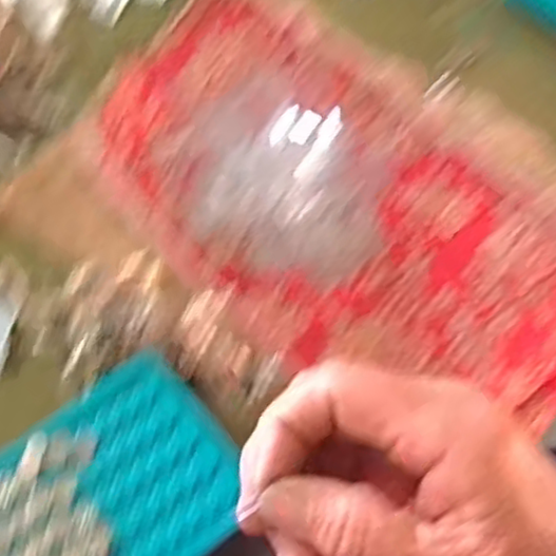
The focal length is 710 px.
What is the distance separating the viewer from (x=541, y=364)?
0.407 m

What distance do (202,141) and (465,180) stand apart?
155 mm

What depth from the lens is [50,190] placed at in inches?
16.25

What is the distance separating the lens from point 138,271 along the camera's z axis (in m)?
0.376

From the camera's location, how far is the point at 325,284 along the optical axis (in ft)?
1.304

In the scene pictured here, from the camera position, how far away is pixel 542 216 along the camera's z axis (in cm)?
42.7

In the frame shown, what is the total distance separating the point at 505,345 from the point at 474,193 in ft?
0.300

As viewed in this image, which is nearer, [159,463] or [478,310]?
[159,463]

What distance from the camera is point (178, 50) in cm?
47.2

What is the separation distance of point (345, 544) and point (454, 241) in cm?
23.8

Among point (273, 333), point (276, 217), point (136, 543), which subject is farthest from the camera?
point (276, 217)

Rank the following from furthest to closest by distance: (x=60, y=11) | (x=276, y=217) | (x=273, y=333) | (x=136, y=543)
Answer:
(x=60, y=11) > (x=276, y=217) > (x=273, y=333) > (x=136, y=543)

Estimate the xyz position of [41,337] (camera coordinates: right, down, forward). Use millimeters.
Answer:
(-126, 32, 368)

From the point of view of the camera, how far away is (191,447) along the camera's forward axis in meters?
0.338

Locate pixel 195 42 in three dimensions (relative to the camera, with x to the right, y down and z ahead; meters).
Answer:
(-0.054, -0.147, 0.475)

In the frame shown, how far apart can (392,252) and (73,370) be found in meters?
0.188

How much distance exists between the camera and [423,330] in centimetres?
39.2

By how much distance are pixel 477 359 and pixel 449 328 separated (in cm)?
2.1

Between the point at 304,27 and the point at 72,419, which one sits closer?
the point at 72,419

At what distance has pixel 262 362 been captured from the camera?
0.363 metres

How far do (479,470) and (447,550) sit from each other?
29 millimetres

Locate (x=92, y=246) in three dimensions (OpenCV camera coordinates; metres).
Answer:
(-0.104, -0.017, 0.395)

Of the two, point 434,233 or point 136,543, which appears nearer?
point 136,543
